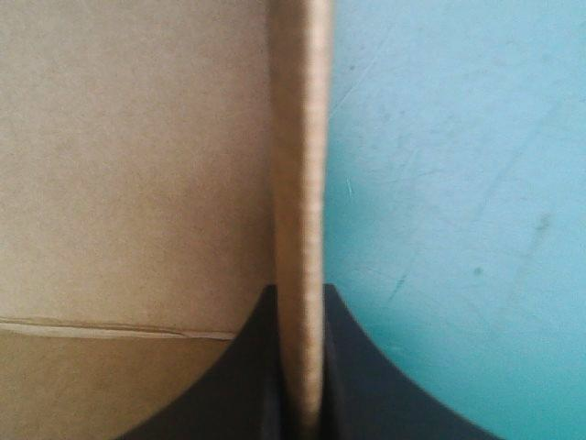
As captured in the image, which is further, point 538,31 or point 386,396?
point 538,31

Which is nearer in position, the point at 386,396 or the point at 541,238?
the point at 386,396

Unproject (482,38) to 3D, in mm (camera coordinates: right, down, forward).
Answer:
(86, -72, 205)

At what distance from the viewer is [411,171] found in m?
0.22

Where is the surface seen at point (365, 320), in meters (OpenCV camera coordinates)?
(0.038, 0.062, 0.232)

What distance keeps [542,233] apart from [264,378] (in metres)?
0.19

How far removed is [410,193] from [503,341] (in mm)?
91

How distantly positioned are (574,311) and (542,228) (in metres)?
0.05

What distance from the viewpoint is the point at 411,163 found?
0.22 m

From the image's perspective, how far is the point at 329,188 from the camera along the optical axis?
22.1 cm

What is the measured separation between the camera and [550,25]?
20.3 cm

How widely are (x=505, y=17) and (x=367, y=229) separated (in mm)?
114

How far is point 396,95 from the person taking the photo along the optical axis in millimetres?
211

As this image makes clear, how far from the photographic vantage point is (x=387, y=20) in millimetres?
204

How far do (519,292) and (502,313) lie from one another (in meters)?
0.01

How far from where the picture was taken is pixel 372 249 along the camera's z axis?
226mm

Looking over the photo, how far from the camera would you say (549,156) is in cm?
21.5

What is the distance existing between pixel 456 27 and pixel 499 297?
5.18 inches

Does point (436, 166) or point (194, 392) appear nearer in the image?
point (194, 392)

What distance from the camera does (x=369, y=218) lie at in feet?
0.73

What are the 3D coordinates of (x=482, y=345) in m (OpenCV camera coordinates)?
(0.097, 0.075, 0.233)
